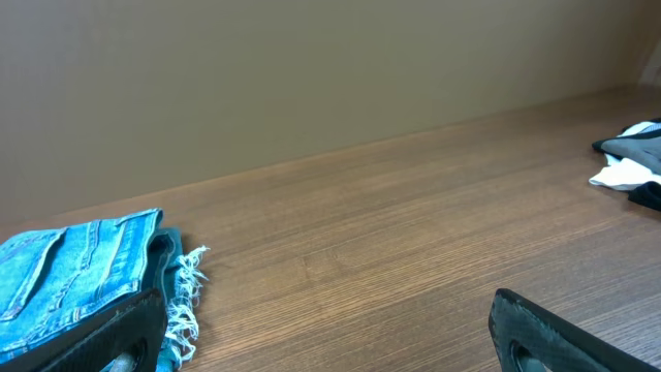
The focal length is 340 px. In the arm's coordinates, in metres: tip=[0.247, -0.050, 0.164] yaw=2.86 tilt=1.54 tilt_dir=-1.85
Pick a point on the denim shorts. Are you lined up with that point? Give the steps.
Denim shorts: pixel (83, 258)
Spot straight below the gripper: below the image
Gap right in the image ~ -0.273 m
Gap up in the image ~ 0.200 m
Image right, in the arm's axes = (cos(yaw), sin(yaw)) = (cos(2.86), sin(2.86)) = (-0.961, 0.278)
Image up, in the arm's axes = (-sin(yaw), cos(yaw)) = (-0.278, -0.961)
Move = gap right * image right + gap up * image up = -0.273 * (-0.961, 0.278) + 0.200 * (-0.278, -0.961) = (0.207, -0.268) m
Goal = tip + move = (0.247, -0.050) + (0.207, -0.268) = (0.454, -0.318) m
Length of the move = sqrt(0.207**2 + (-0.268)**2) = 0.339 m
Lined up (within 0.02 m)? 0.339 >= 0.02, so no
